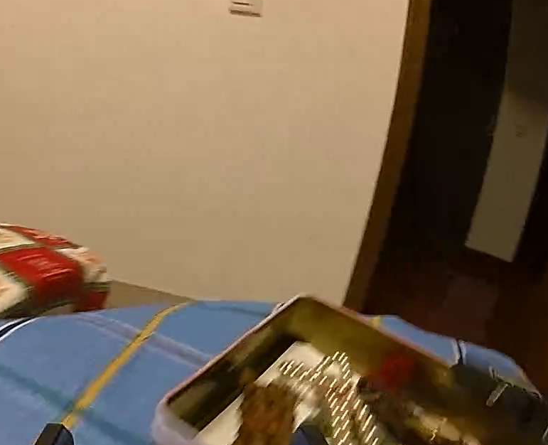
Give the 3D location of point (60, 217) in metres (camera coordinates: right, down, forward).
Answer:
(-0.694, -0.038, 1.327)

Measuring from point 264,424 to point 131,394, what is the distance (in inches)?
3.29

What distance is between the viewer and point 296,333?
0.299 m

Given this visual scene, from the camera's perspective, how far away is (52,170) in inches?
50.46

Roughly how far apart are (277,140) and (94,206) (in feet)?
1.991

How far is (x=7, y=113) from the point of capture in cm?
122.4

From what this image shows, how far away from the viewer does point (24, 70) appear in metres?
1.184

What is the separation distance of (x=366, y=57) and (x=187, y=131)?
555 millimetres

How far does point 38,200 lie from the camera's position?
1.311 metres

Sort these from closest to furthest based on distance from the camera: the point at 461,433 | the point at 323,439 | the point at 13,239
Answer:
1. the point at 323,439
2. the point at 461,433
3. the point at 13,239

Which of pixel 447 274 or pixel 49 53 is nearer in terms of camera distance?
pixel 49 53

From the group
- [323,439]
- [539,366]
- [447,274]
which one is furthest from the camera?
[447,274]

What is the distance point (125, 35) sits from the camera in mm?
1161

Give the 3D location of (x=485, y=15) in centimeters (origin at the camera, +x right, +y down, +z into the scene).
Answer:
(146.2, -143.5, 245.8)

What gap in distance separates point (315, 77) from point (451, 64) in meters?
1.853

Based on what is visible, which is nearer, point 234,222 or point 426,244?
point 234,222

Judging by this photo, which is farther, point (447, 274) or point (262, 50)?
point (447, 274)

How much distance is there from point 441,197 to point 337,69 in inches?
74.70

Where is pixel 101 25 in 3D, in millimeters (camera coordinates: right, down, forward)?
(-470, -616, 1152)

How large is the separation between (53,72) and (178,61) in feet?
1.303

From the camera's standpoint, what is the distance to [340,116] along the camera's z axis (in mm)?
1210

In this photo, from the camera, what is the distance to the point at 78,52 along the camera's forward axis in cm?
117.3

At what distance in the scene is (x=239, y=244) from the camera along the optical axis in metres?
1.333
